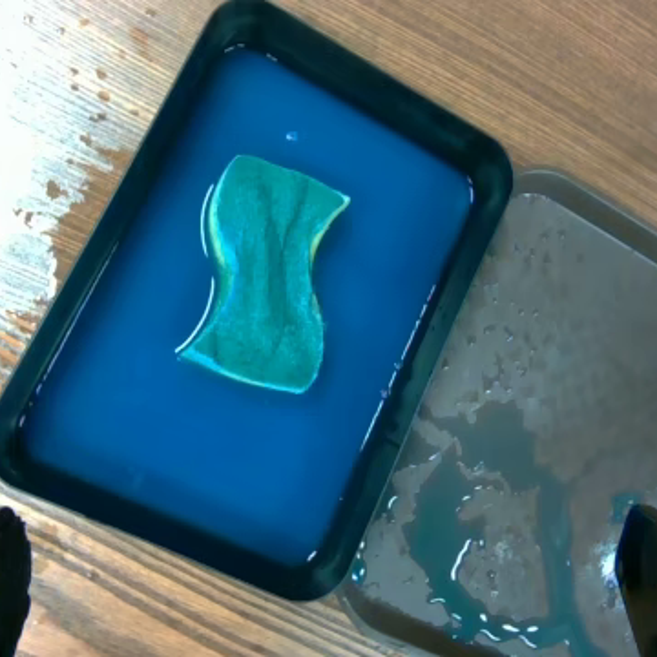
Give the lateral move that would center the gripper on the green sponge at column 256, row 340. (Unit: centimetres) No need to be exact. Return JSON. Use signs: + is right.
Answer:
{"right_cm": -3}
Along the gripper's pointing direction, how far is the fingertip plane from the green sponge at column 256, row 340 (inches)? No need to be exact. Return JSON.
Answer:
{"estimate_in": 8}
